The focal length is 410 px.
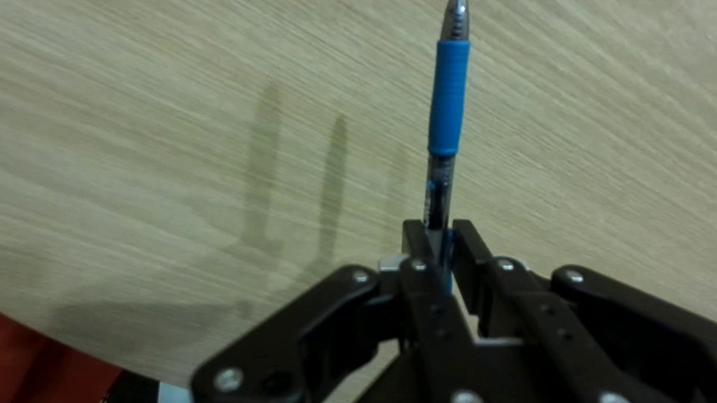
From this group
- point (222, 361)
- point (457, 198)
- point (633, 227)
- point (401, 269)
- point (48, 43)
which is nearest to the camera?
point (222, 361)

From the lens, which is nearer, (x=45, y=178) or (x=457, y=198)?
(x=45, y=178)

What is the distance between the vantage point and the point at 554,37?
207 millimetres

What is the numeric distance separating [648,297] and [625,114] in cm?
17.0

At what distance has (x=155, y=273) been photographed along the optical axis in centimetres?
24.5

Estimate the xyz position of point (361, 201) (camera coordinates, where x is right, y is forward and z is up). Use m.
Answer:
(-0.001, 0.248, 0.001)

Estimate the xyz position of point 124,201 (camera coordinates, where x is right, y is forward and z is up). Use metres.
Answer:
(-0.128, 0.221, 0.001)

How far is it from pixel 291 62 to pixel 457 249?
117mm

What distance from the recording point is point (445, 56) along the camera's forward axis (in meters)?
0.137

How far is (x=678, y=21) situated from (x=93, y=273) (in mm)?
345

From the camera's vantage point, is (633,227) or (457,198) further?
(633,227)

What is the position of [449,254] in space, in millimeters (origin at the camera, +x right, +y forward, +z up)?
(35, 166, -21)

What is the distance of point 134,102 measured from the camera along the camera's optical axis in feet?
0.640

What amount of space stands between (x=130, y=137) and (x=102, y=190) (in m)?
0.035

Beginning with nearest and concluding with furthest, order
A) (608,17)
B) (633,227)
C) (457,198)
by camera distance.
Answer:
(608,17)
(457,198)
(633,227)

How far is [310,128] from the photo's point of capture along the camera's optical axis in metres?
0.217

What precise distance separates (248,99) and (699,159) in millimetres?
286

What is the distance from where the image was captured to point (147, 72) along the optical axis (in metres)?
0.189

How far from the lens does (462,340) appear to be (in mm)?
88

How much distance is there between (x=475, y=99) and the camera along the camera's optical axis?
221mm

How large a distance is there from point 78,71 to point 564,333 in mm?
214

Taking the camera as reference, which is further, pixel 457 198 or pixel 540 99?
pixel 457 198

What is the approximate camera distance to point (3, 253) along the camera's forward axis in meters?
0.220
